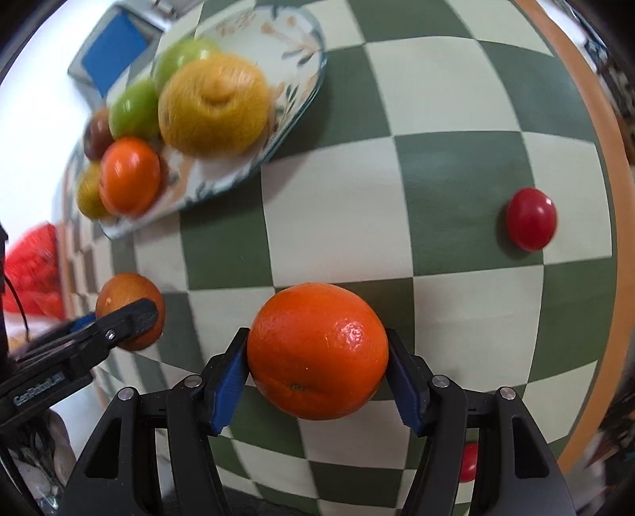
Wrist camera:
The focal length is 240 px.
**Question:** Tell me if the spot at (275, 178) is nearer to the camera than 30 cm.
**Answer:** yep

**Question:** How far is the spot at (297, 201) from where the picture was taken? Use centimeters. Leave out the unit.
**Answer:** 12.4

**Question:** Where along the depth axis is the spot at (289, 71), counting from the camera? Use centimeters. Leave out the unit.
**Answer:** 10.1

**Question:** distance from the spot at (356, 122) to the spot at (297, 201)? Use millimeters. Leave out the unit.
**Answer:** 52

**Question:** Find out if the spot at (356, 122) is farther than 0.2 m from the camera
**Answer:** nope

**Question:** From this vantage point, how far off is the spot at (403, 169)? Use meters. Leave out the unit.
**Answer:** 0.104

